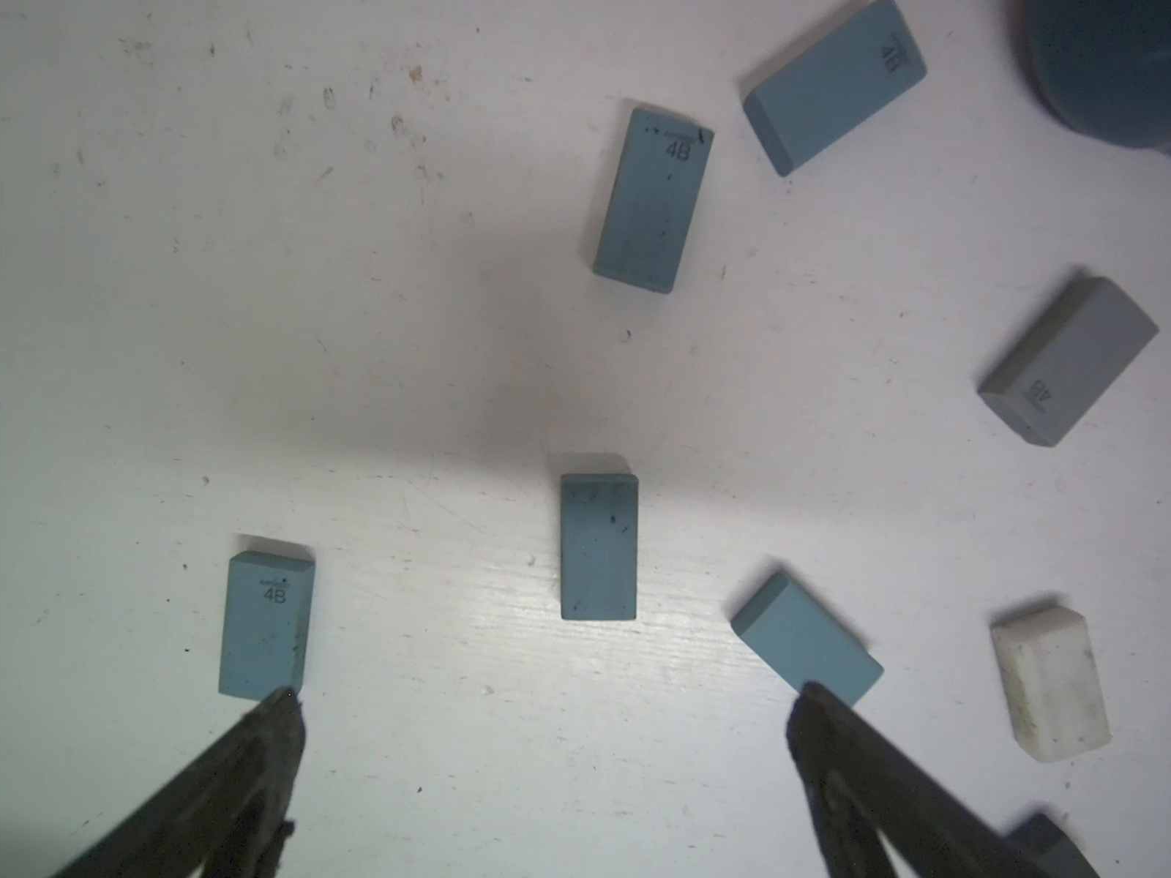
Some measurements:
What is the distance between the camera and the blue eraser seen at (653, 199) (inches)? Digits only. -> 5.7
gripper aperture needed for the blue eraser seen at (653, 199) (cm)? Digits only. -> 2.4
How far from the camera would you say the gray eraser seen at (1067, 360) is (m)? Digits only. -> 0.149
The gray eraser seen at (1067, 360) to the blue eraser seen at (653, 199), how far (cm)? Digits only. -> 13.4
